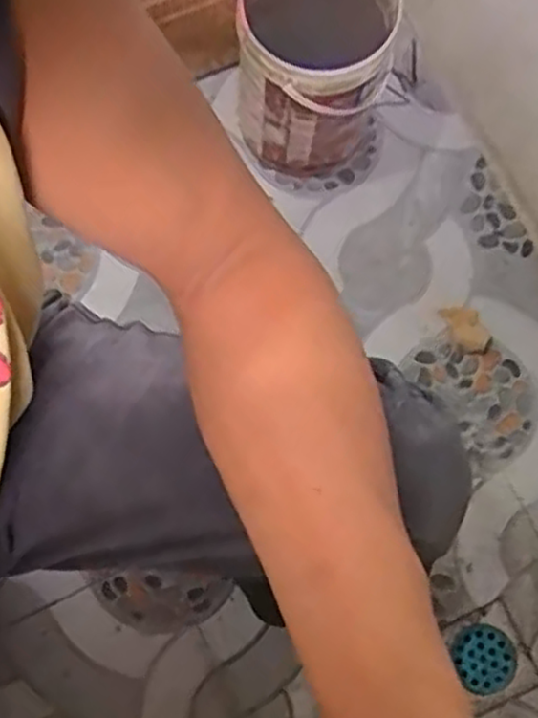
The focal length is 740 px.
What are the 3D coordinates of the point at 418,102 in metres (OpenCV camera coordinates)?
(0.205, -0.351, 1.062)

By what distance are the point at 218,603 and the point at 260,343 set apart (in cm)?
54.9

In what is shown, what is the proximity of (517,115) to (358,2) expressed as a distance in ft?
0.805

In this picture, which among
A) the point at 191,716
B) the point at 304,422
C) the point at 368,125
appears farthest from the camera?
the point at 368,125

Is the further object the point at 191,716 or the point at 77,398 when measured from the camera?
the point at 191,716

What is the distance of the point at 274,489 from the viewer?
0.318m

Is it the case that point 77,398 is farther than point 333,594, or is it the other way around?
point 77,398

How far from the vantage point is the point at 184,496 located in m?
0.405

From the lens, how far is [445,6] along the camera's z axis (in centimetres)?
101.2

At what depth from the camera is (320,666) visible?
0.971 feet

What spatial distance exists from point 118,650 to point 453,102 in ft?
2.731

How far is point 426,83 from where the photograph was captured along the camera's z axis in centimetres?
111.2

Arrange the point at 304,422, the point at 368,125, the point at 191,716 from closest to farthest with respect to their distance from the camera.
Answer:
1. the point at 304,422
2. the point at 191,716
3. the point at 368,125

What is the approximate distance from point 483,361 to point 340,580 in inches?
26.83

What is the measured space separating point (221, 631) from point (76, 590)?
16.8 centimetres

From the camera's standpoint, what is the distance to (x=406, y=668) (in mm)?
275

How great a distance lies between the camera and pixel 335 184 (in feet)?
3.383

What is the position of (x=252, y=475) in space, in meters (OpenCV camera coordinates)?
(-0.007, 0.052, 0.326)

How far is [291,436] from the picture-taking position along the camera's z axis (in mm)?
324

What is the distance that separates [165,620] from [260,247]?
1.894 ft

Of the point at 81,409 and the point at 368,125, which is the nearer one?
the point at 81,409

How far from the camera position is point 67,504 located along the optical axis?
458 millimetres

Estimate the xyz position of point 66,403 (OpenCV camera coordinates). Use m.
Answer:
(-0.125, 0.028, 0.451)
